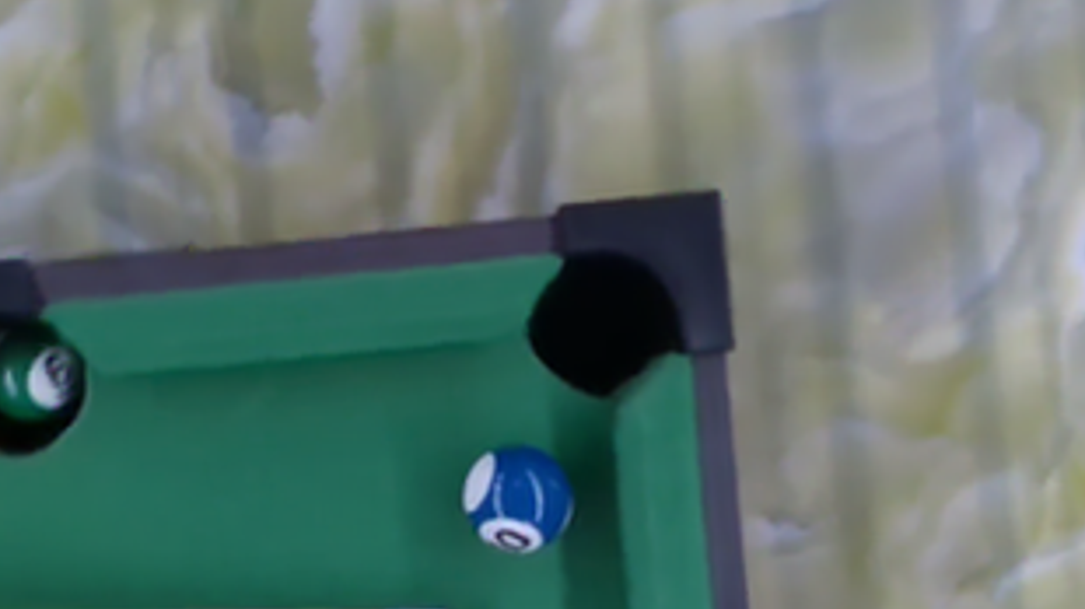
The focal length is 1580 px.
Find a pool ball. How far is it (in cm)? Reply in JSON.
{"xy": [516, 502], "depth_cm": 36.9}
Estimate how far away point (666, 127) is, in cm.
44.6
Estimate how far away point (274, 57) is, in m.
0.445
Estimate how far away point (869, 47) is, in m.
0.448
